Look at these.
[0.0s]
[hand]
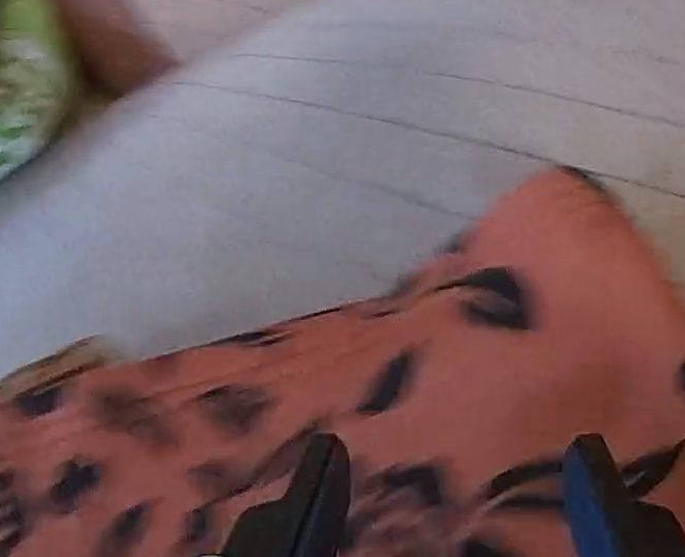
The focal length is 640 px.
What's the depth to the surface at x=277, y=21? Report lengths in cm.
42.7 cm
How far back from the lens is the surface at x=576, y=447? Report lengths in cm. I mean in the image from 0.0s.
10.0 cm
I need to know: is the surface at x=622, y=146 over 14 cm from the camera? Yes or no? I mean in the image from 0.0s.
yes
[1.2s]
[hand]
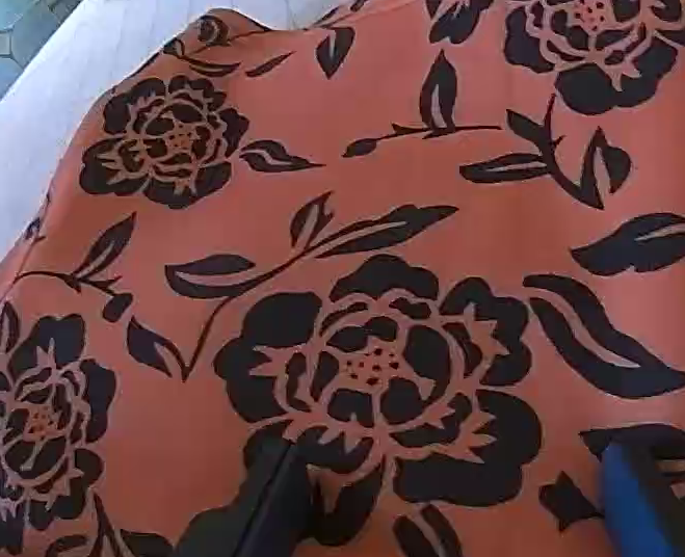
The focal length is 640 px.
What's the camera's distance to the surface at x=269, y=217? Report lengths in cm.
18.0 cm
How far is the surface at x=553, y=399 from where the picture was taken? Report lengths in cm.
11.6 cm
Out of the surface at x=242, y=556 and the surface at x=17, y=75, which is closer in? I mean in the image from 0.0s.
the surface at x=242, y=556
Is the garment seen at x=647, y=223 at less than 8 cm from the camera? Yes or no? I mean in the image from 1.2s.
no
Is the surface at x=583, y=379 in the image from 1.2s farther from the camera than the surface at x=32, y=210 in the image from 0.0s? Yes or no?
no
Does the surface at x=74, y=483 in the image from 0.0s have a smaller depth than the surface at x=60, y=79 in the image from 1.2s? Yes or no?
yes
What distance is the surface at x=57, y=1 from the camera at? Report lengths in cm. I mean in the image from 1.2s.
94.0 cm
